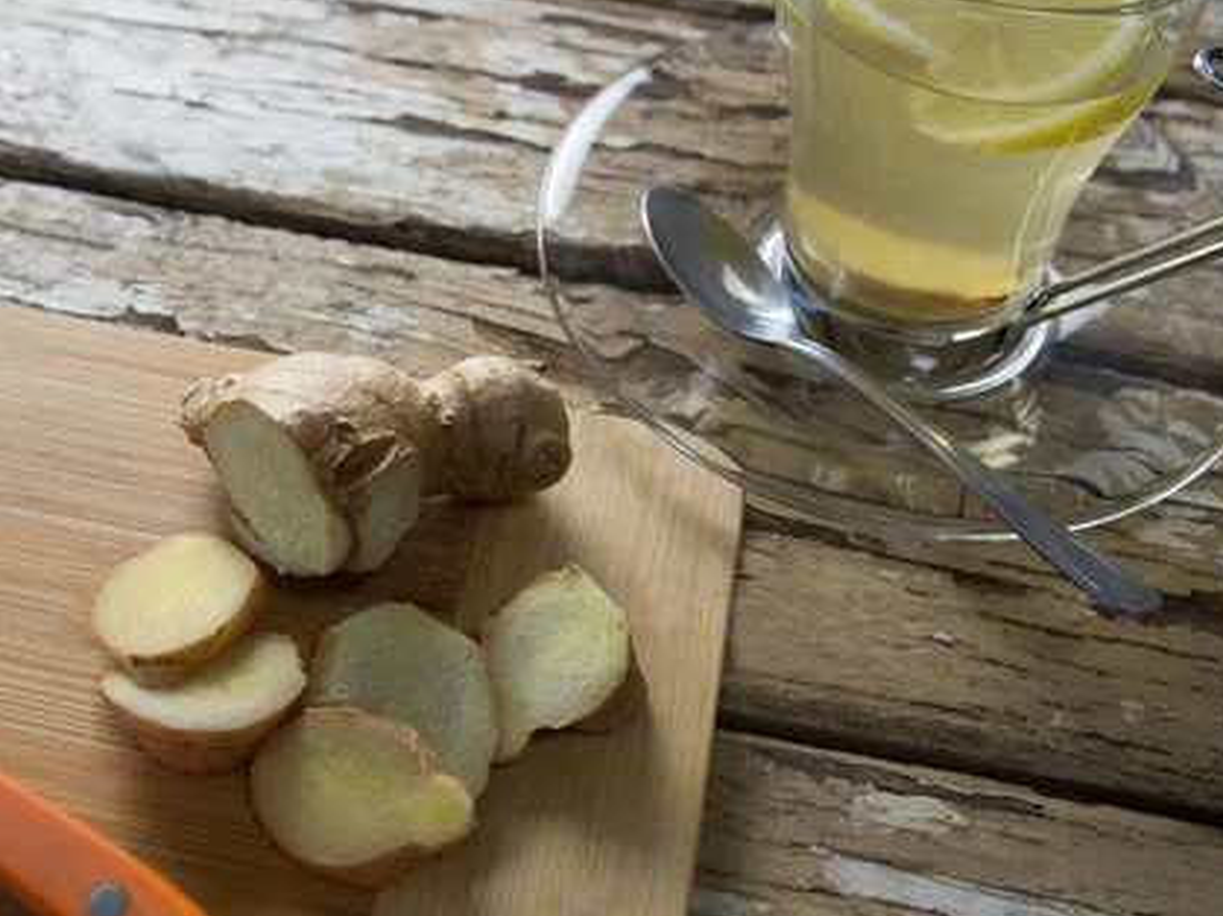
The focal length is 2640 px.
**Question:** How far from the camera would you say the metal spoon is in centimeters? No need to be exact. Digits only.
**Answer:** 52

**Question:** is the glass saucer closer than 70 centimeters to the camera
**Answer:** Yep.

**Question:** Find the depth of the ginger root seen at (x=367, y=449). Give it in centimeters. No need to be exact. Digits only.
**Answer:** 45

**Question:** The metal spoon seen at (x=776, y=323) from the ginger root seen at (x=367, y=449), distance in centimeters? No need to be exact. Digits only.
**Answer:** 10

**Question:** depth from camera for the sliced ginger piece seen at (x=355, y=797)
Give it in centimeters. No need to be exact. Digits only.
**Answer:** 43

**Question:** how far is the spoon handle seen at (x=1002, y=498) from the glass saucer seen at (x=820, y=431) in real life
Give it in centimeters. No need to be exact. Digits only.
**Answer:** 4

